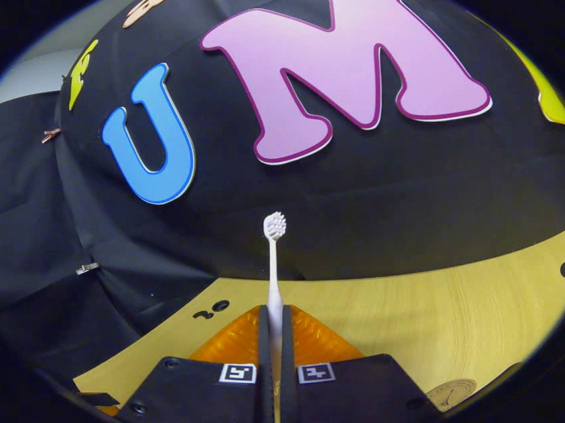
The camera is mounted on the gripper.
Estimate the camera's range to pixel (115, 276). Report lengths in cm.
64.5
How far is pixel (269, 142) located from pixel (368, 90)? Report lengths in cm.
16.6
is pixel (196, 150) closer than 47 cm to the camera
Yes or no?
Yes
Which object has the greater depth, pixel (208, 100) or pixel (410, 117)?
pixel (208, 100)
